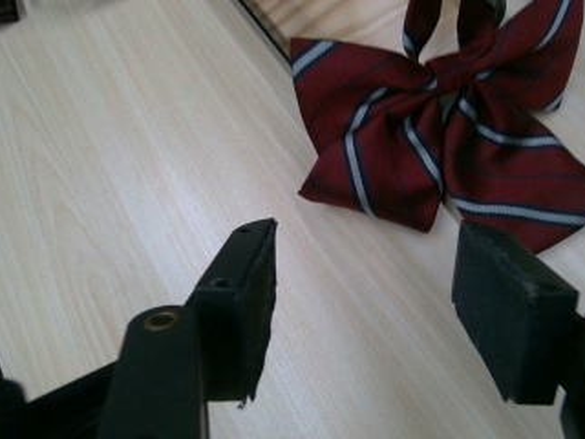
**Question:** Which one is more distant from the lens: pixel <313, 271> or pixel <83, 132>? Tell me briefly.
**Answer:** Pixel <83, 132>, by depth.

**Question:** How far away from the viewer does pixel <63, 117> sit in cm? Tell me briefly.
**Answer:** 26.5 centimeters or so.

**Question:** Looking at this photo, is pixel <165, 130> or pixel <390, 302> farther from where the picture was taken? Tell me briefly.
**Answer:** Pixel <165, 130> lies farther out.

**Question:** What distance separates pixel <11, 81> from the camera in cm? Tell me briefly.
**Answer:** Roughly 28.3 centimeters.

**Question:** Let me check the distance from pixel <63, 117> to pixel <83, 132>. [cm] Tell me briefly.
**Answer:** 2.0 centimeters

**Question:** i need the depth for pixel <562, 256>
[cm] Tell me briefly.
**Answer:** 17.5 centimeters from the camera.

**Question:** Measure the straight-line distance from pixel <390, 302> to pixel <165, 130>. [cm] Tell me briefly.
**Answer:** Roughly 16.3 centimeters.

